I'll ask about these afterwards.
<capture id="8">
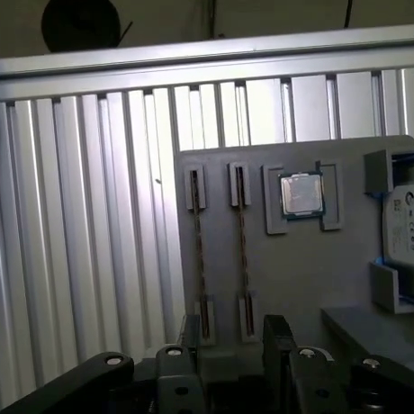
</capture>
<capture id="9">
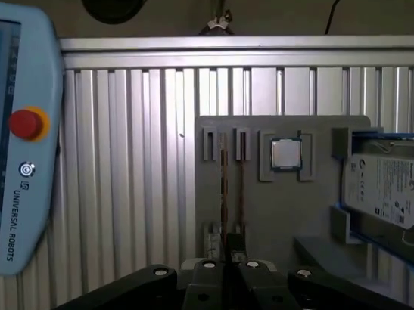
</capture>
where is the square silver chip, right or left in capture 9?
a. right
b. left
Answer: a
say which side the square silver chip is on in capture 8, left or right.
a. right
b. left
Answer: a
